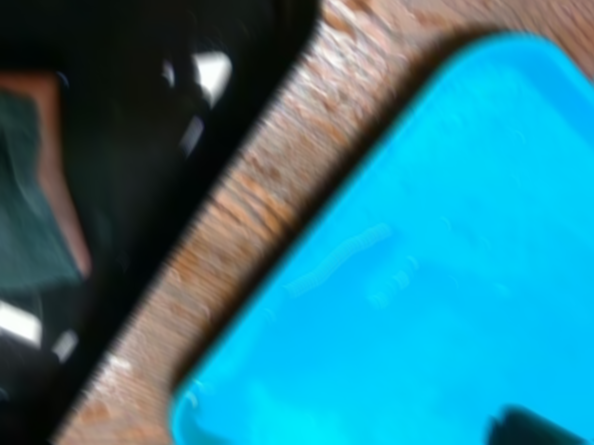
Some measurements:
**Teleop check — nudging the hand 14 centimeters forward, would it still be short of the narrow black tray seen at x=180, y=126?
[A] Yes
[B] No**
A

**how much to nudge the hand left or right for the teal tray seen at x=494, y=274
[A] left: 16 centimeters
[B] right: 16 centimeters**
B

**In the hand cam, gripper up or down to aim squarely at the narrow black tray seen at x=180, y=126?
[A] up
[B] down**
A

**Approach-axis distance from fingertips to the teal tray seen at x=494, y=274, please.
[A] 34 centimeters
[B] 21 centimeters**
B

